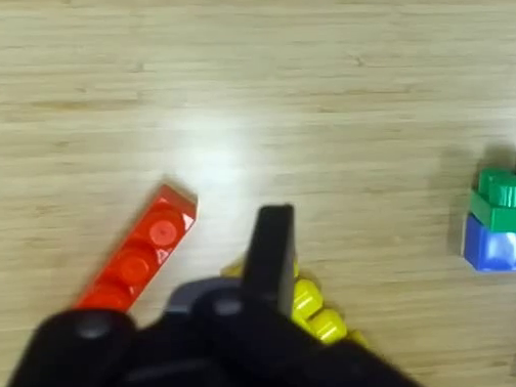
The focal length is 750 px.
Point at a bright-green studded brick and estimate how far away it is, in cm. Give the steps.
Pixel: (497, 206)
Endpoints: (500, 232), (503, 171)
Apparent size = sqrt((503 - 500)^2 + (232 - 171)^2) = 61 px
Actual size: about 4.5 cm
Depth = focal length * actual size / apparent size = 750 * 4.5 / 61 = 55.3 cm
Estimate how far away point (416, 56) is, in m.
0.57
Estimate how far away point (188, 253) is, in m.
0.57
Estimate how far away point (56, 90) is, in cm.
53.7
